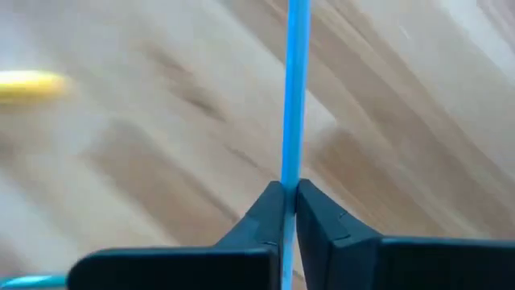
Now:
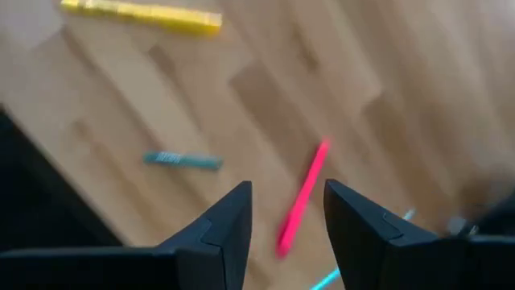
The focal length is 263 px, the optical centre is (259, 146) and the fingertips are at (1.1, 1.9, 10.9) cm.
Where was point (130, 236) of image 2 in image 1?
out of view
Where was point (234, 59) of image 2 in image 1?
[85, 124]
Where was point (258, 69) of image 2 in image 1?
[127, 132]
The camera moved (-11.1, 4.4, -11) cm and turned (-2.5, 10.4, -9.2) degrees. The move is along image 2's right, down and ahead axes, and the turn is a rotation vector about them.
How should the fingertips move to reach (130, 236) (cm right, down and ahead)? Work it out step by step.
Same point in image 1: out of view, so can't triangulate
Estimated depth ≈ 27.9 cm
Right of the camera = (x - centre x) * depth / focal length = (130 - 259) * 27.9 / 263 = -13.7 cm
Down from the camera = (y - centre y) * depth / focal length = (236 - 146) * 27.9 / 263 = 9.5 cm
From the fingertips = (right, down, depth) - fingertips = (-13.7, 9.5, 27.9) - (1.1, 1.9, 10.9) = (-14.8, 7.6, 17.0) cm
Is that point where the fingertips would close? no
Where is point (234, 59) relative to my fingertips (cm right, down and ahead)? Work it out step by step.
Same point in image 1: (85, 124)
Lens distortion: small
Corrected for the turn = (85, 124) rotated by (2.5, -10.4, 9.2) degrees = (13, 72)
Shift in x = 13 - 234 = -221 px
Pixels from centre = 13 - 259 = -246 px
Depth = (focal length * move right - pixels from centre * move ahead) / shift = (263 * (-11.1) - (-246) * (-11)) / (-221) = (-2919.3 - 2706) / (-221) = -5625.3 / (-221) = 25.5 cm
Right of the camera = (x - centre x) * depth / focal length = (234 - 259) * 25.5 / 263 = -2.4 cm
Down from the camera = (y - centre y) * depth / focal length = (59 - 146) * 25.5 / 263 = -8.4 cm
From the fingertips = (right, down, depth) - fingertips = (-2.4, -8.4, 25.5) - (1.1, 1.9, 10.9) = (-3.5, -10.3, 14.6) cm
Is that point where the fingertips would close? no
